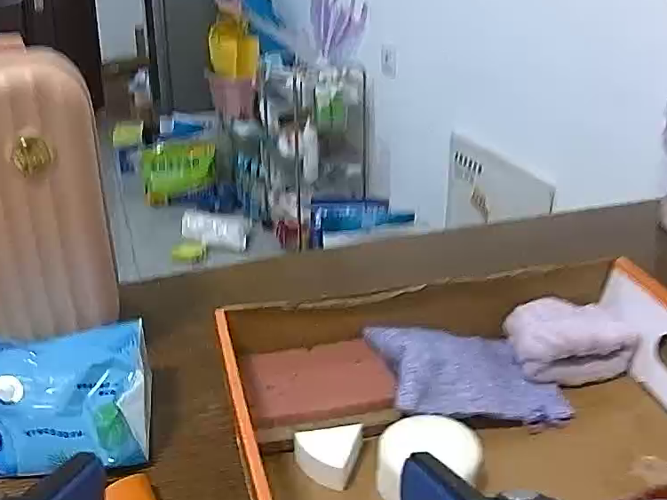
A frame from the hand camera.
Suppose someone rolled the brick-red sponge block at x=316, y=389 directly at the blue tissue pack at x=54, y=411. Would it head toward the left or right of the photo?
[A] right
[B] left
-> [B] left
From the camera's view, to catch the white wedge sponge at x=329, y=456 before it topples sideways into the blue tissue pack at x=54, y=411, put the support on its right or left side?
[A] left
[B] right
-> [A] left
